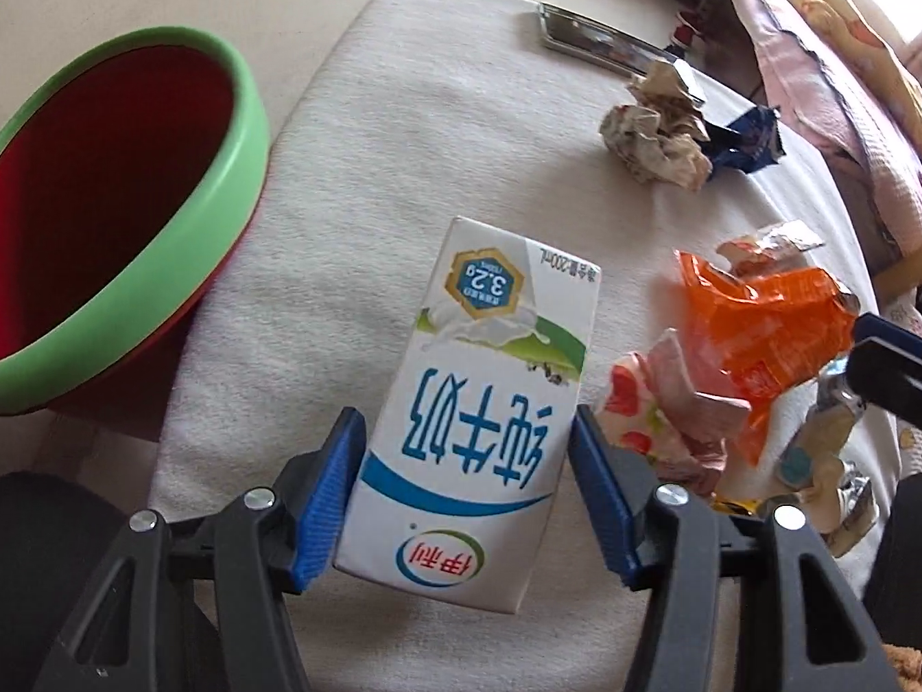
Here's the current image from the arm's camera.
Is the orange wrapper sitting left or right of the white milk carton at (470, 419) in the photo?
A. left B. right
B.
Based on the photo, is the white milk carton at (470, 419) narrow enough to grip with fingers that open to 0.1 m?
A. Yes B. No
A.
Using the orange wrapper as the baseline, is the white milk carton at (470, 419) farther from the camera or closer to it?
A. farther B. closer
B.
